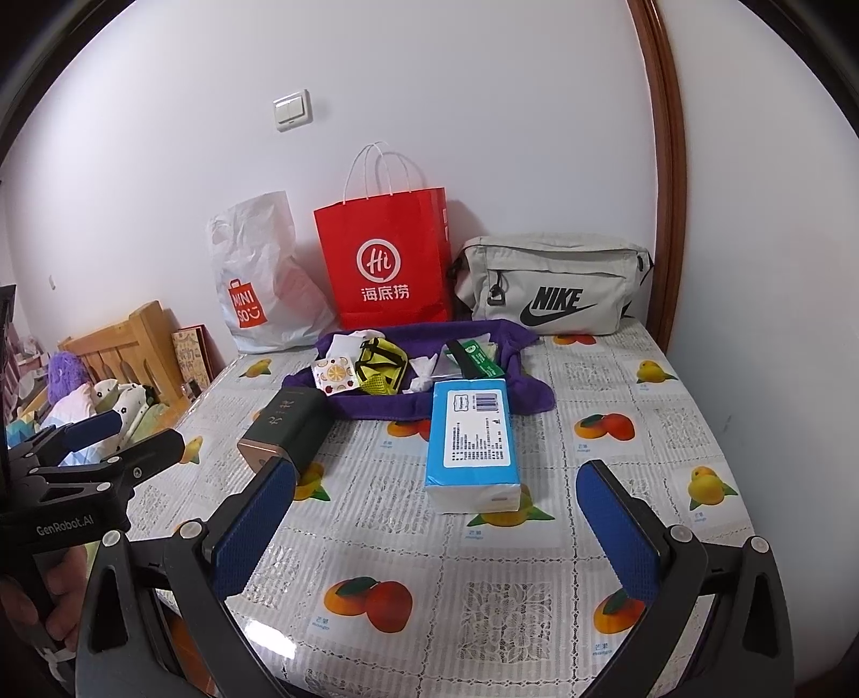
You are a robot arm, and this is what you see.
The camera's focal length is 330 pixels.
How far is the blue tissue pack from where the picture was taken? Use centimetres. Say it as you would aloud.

thirty centimetres

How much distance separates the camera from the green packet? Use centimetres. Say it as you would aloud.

forty-five centimetres

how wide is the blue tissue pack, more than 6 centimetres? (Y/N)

Y

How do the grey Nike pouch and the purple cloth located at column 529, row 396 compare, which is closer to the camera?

the purple cloth

